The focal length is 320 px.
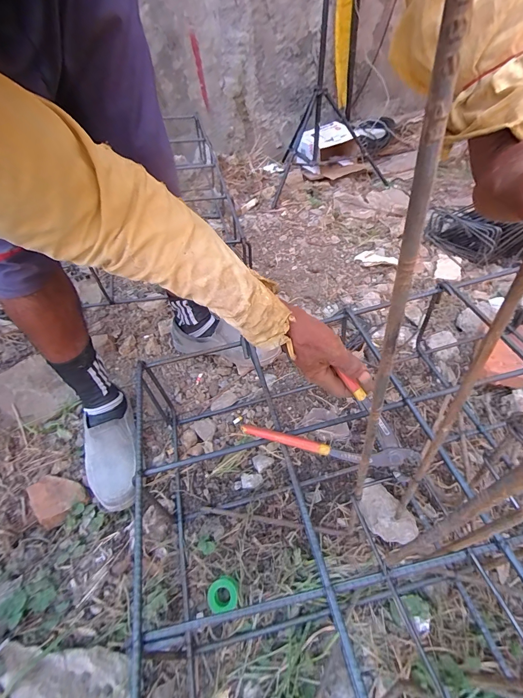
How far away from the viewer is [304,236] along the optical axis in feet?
3.736

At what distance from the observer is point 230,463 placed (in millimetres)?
604

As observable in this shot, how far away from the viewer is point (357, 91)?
5.672 ft

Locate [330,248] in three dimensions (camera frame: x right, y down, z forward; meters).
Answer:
(0.234, -0.342, 1.097)

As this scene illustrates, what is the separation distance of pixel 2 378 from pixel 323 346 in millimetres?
753

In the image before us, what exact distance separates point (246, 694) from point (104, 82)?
801mm

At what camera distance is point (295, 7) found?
4.633 feet

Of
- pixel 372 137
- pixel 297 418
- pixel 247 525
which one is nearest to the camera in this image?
pixel 247 525

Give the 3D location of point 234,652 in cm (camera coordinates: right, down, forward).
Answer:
(-3.7, 42.0, 44.6)

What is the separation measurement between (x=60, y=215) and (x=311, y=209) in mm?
1193

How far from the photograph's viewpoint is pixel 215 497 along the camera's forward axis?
1.910 ft

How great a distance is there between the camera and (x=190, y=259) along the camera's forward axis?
332mm

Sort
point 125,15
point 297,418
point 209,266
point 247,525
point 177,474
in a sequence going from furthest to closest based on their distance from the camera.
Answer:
point 297,418 > point 177,474 > point 247,525 > point 125,15 > point 209,266

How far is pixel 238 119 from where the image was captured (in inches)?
63.20

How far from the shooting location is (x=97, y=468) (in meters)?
0.596

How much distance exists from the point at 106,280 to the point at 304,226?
0.709m

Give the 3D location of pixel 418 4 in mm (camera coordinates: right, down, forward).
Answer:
(99, -218, 203)

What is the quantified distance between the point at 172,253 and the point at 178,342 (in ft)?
1.584

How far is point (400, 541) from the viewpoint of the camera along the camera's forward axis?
50.1 cm

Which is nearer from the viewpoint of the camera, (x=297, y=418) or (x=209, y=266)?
(x=209, y=266)

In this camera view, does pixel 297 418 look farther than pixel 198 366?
No

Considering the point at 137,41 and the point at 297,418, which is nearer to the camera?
the point at 137,41

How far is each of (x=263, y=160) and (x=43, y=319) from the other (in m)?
1.448
